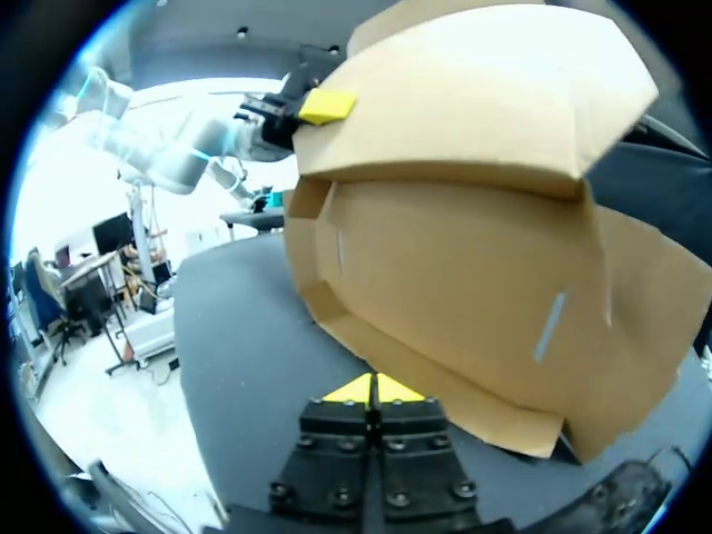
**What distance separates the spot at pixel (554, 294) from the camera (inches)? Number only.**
3.7

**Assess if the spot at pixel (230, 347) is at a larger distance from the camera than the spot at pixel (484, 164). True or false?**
true

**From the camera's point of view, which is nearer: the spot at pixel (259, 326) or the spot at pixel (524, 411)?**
spot at pixel (524, 411)

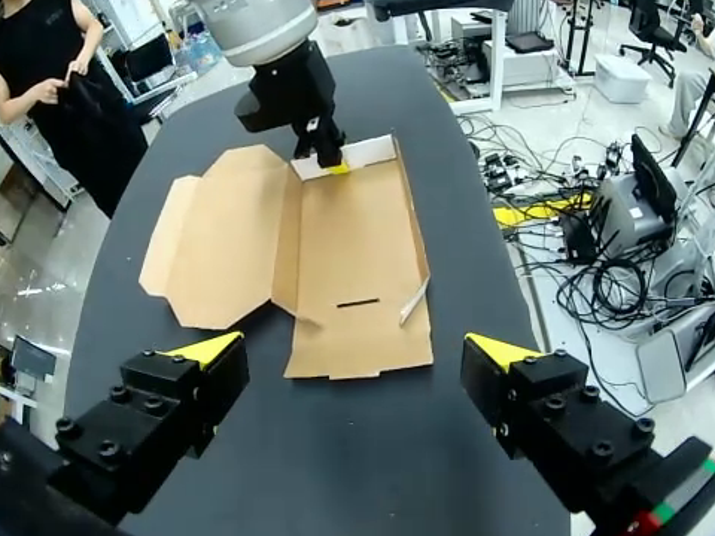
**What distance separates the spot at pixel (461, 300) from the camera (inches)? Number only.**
11.8

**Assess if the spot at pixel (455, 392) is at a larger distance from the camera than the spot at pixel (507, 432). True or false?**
true

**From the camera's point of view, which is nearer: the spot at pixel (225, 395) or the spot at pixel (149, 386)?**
spot at pixel (149, 386)

